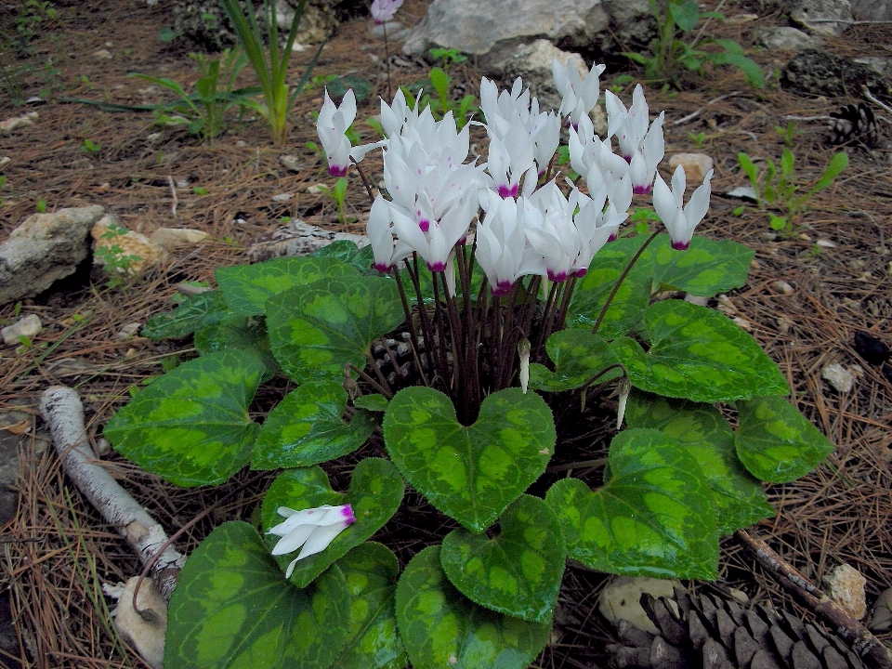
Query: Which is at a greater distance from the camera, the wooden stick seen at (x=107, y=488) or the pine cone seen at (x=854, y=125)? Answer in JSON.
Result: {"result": "pine cone"}
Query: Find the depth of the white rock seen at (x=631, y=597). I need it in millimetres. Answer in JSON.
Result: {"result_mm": 493}
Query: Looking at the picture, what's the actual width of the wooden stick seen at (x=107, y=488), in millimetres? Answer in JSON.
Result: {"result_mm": 22}
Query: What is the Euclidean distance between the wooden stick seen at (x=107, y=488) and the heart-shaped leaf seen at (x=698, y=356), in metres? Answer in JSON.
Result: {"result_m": 0.406}
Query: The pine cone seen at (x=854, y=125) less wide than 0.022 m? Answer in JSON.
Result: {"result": false}
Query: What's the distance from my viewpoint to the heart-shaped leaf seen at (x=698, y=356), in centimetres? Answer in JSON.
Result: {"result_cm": 54.3}
